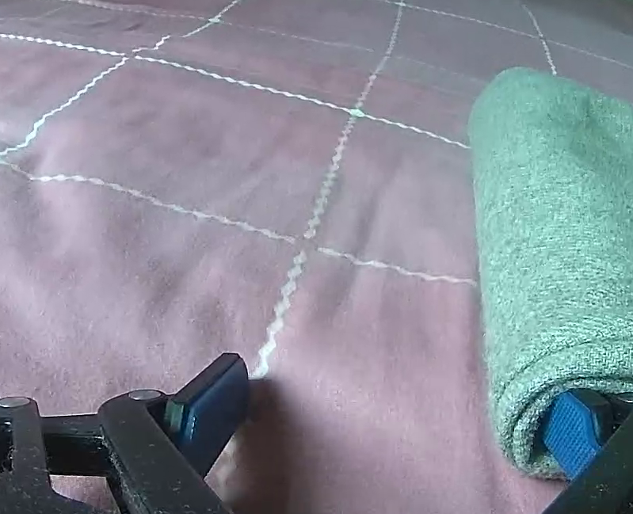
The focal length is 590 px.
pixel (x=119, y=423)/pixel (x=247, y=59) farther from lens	pixel (x=247, y=59)
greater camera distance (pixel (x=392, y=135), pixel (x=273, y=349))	pixel (x=392, y=135)
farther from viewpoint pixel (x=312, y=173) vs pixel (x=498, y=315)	pixel (x=312, y=173)
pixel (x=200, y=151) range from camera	265 mm
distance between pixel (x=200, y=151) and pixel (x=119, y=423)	188 mm
